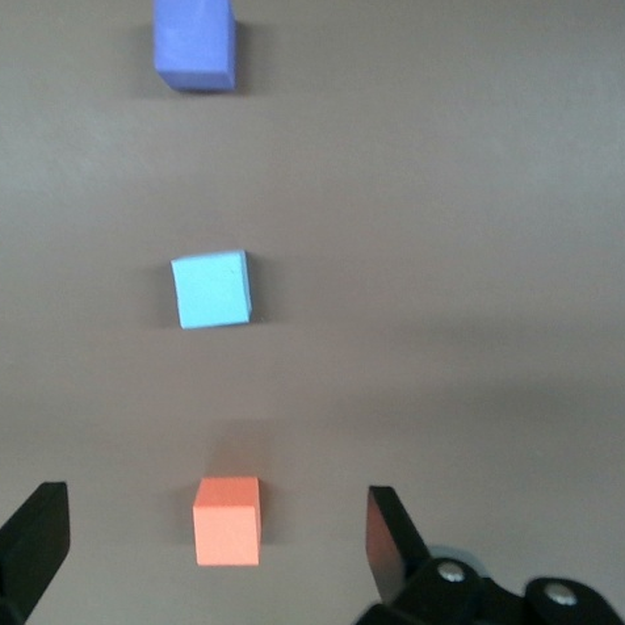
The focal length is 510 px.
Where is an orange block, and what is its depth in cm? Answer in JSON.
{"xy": [225, 510], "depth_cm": 49.2}
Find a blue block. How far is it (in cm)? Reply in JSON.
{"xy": [193, 24], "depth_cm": 40.1}
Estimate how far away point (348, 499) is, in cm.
53.9
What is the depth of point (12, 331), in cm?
52.0
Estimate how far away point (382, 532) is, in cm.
13.0
